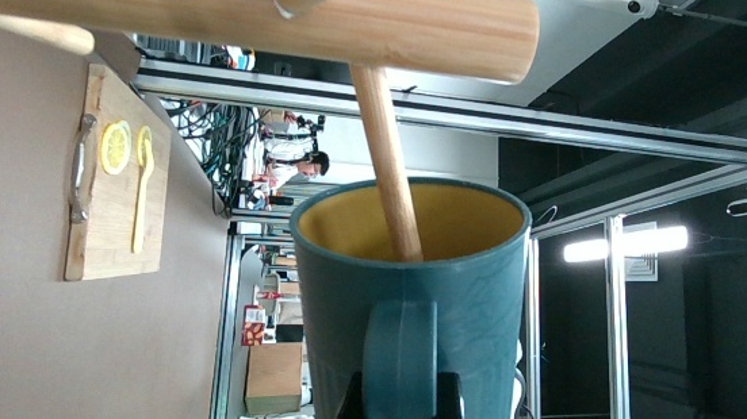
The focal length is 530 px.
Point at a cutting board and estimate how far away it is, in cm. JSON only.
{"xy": [100, 241], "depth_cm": 60.1}
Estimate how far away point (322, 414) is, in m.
0.17
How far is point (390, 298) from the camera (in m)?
0.14
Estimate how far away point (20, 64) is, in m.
0.44
